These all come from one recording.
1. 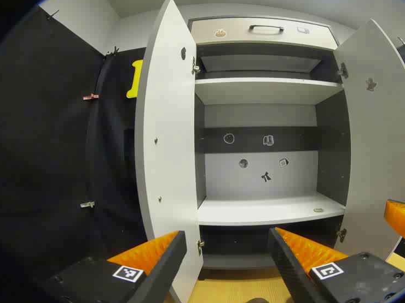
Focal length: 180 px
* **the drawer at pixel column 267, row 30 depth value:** 443 mm
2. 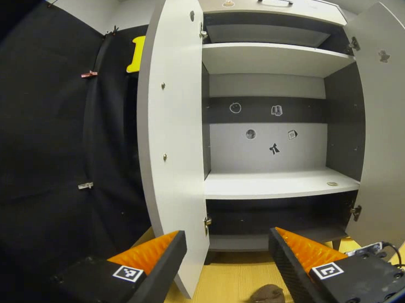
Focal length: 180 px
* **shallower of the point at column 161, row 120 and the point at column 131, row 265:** The point at column 131, row 265
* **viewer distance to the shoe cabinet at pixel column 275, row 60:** 466 mm
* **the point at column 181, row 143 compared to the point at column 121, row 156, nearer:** The point at column 181, row 143
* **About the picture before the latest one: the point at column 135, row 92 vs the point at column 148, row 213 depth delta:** 800 mm
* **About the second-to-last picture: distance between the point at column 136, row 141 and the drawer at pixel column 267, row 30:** 602 mm
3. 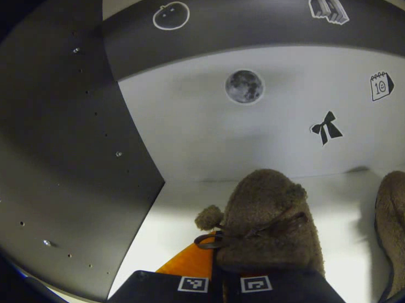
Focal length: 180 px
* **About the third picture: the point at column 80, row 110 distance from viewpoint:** 153 mm
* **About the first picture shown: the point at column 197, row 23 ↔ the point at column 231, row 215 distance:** 782 mm
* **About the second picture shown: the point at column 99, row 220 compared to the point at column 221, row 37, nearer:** The point at column 221, row 37
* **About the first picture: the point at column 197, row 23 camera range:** 496 mm
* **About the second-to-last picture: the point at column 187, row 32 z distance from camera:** 269 mm
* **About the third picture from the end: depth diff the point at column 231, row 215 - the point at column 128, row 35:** -589 mm
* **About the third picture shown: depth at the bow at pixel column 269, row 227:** 103 mm
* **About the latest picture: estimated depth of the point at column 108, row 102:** 193 mm
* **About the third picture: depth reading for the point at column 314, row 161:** 191 mm
